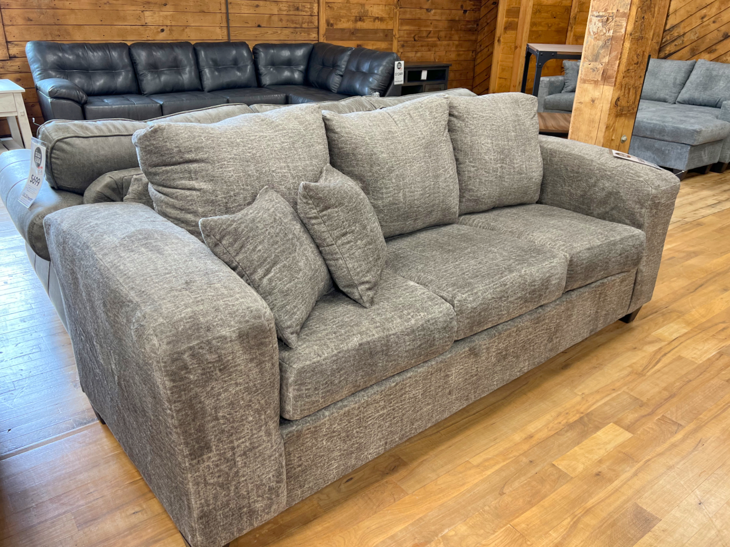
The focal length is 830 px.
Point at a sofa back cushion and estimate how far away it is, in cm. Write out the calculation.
Location: (106, 144)
Opposite edges: (46, 161), (246, 106)
Span in pixels = sqrt((246 - 46)**2 + (161 - 106)**2) = 207 px
Actual span ~ 60.9 cm
Depth = focal length * actual span / span in pixels = 830 * 60.9 / 207 = 244.2 cm
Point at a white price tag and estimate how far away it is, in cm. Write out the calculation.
Location: (33, 173)
Opposite edges: (27, 207), (40, 141)
Span in pixels = sqrt((40 - 27)**2 + (207 - 141)**2) = 67 px
Actual span ~ 19.7 cm
Depth = focal length * actual span / span in pixels = 830 * 19.7 / 67 = 244.0 cm
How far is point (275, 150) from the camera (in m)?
2.415
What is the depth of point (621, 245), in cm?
284.4
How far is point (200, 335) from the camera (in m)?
1.857
